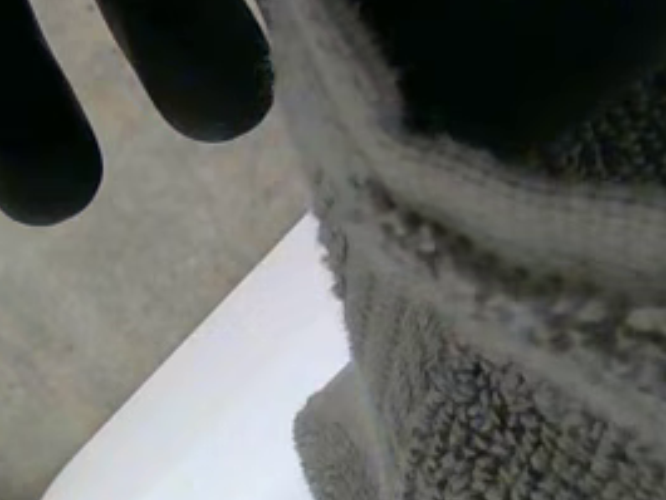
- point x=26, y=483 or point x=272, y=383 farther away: Point x=26, y=483.
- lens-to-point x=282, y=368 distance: 20.6in.
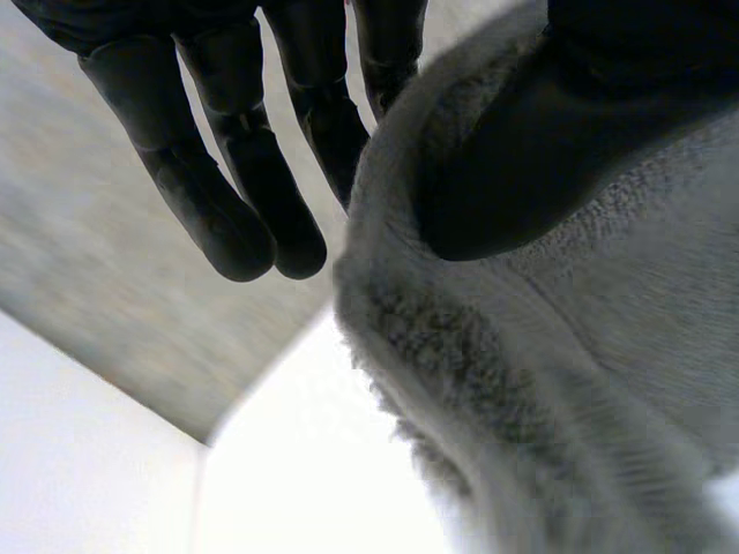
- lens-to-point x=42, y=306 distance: 22.8in.
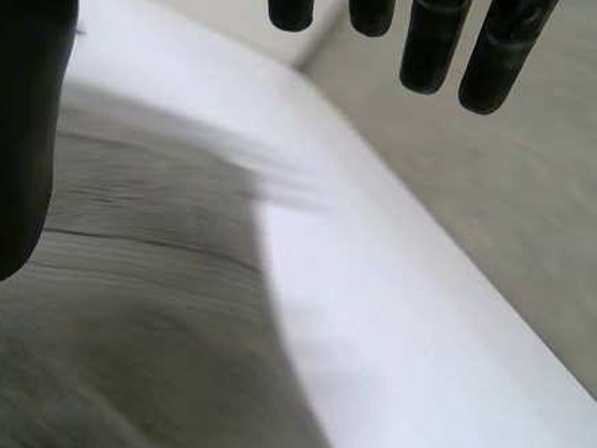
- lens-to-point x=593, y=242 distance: 23.7in.
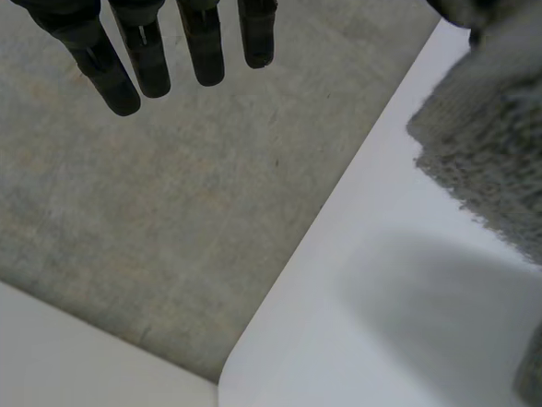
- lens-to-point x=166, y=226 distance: 21.6in.
